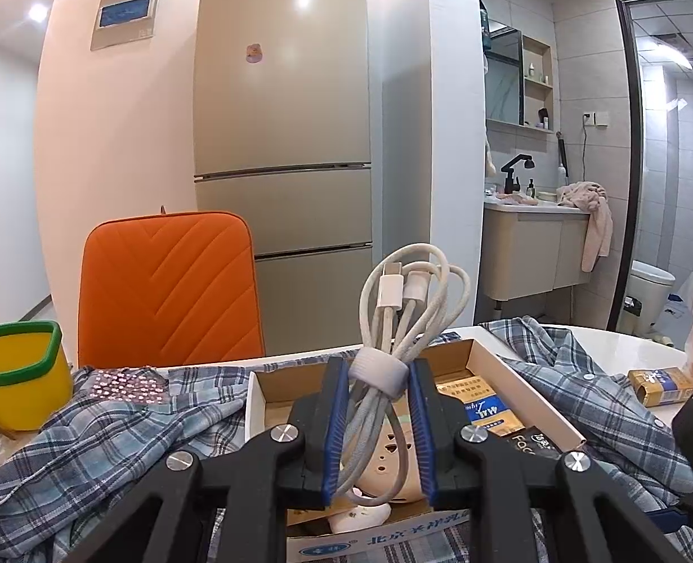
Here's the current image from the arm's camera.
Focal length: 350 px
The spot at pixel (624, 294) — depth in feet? 5.0 feet.
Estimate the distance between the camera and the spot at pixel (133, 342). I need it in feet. 1.6 feet.
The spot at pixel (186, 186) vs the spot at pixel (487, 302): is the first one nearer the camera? Yes.
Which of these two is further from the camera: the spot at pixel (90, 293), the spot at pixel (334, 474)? The spot at pixel (90, 293).
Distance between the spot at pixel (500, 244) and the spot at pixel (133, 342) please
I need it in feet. 4.4 feet.
